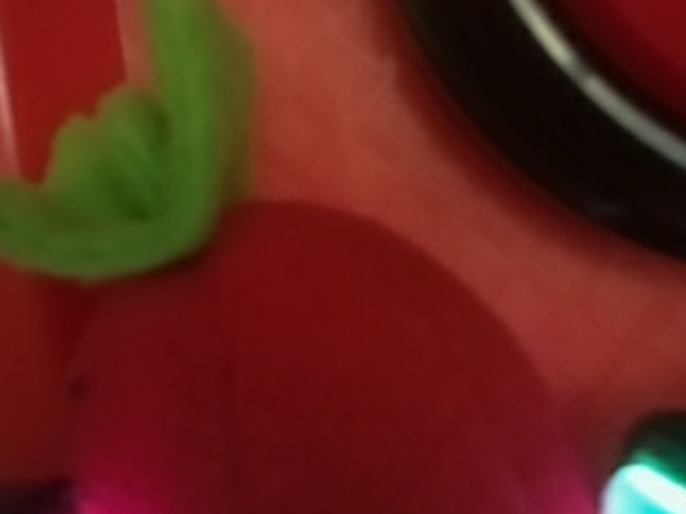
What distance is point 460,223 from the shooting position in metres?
0.077

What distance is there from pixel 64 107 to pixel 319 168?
0.086 feet

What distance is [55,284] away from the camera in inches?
2.49

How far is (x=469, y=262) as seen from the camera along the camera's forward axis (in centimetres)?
7.8

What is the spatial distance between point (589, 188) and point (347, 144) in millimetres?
26

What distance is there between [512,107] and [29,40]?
0.045 meters

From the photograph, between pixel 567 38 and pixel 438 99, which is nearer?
pixel 567 38

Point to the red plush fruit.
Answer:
[325, 488]

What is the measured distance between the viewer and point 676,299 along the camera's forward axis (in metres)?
0.077

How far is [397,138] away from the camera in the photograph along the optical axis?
3.03 inches

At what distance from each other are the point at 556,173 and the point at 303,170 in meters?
0.027

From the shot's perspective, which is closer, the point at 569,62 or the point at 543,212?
the point at 569,62

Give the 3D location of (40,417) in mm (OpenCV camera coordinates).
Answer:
(-27, 14, 64)

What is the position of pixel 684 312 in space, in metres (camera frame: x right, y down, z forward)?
(0.037, 0.006, 0.077)

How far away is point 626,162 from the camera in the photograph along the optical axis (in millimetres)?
60

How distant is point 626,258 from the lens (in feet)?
0.251

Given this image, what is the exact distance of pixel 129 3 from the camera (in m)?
0.077
